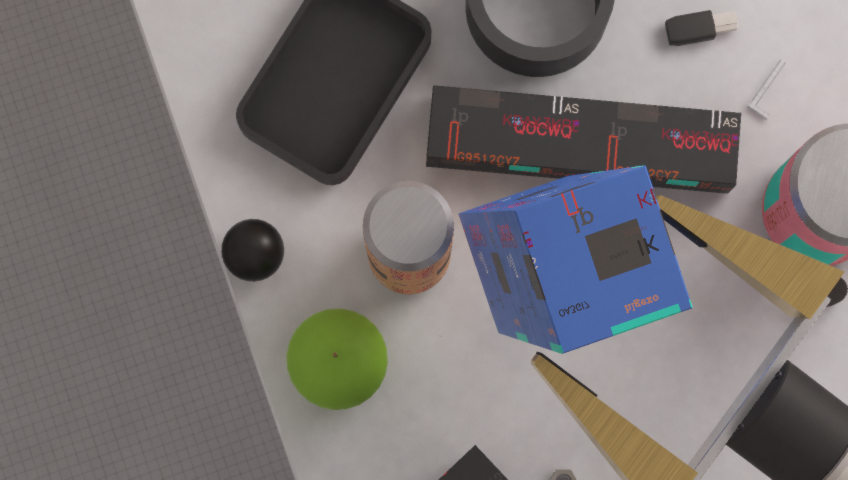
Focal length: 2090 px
What distance is there between point 341,254 and the box at 576,259? Measure in m. Leave out the unit.
Answer: 0.36
is the tray at 333,83 further away than 0.8 m from cam
(Y/N)
Answer: Y.
I'd like the distance from the camera to the box at 576,259. Measure in m. Leave out the unit.
Answer: 1.00
Which object, the hex key at 764,89 or point 646,322, has more distance to the camera?
Answer: hex key at 764,89
Estimate the camera's range to the ball at 252,250. Measure in m. Leave out the unit.
Answer: 1.30
Find the distance between point 624,118 and the camera. Measure in m. Leave out the unit.
Answer: 1.32
Looking at this photo, is point 758,214 or point 724,228 farther from where the picture was taken?
Answer: point 758,214
